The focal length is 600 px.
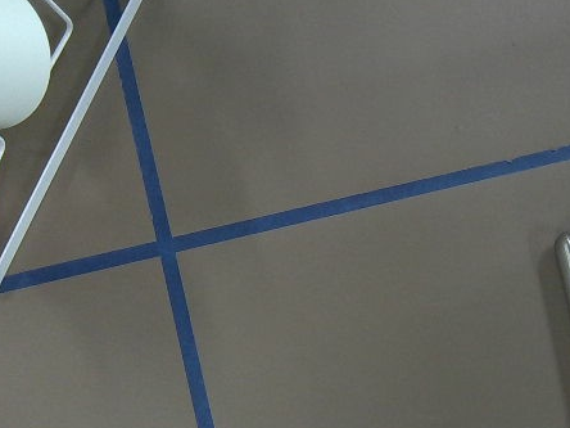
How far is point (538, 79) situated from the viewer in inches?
15.81

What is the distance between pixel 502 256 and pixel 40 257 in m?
0.298

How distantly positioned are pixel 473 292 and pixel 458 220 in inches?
1.90

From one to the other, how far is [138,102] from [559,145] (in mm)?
282

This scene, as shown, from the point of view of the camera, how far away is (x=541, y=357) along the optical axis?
38.0 centimetres

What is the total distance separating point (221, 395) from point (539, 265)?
0.735 feet

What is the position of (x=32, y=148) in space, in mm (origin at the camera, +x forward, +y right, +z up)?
(392, -160, 42)

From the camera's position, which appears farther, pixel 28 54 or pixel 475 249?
pixel 475 249

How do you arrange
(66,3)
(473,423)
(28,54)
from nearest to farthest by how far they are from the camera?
1. (28,54)
2. (473,423)
3. (66,3)

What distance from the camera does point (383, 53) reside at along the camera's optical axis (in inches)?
15.85

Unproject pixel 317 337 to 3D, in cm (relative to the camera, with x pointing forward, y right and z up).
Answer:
(38.0, 2.1, -7.9)

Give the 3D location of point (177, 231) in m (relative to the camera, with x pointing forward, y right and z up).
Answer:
(0.388, -0.069, -0.012)

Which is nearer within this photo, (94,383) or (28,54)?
(28,54)

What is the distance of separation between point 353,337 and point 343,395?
1.46 inches

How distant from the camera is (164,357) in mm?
378

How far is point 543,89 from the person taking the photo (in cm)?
40.1

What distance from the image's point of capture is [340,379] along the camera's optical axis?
1.238 feet

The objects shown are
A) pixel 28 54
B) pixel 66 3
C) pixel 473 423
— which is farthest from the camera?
pixel 66 3

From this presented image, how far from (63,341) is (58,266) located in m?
0.047

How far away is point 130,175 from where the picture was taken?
39.1 centimetres

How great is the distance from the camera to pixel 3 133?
1.288 feet

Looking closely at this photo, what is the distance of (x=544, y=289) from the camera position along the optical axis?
385 mm

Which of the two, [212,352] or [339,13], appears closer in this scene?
[212,352]
